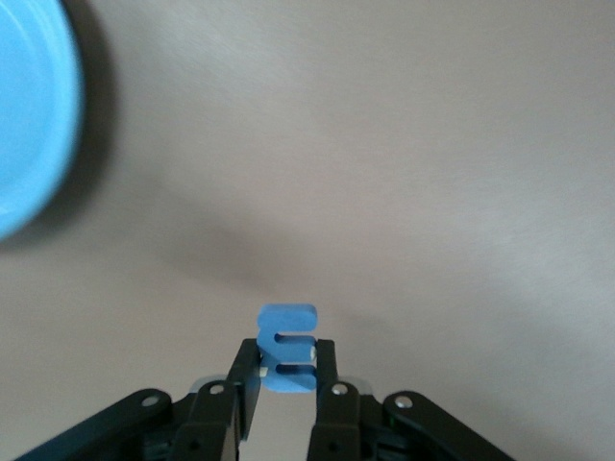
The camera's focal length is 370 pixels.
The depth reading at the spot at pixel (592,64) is 7.9 inches.
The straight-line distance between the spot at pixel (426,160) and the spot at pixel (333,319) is 4.4 inches.
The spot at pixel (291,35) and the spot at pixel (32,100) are 6.2 inches apart.
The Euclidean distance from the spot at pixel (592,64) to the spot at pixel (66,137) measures 11.3 inches.
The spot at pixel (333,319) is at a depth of 9.4 inches.
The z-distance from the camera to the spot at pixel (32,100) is 8.6 inches.
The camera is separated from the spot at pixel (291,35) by 8.2 inches.
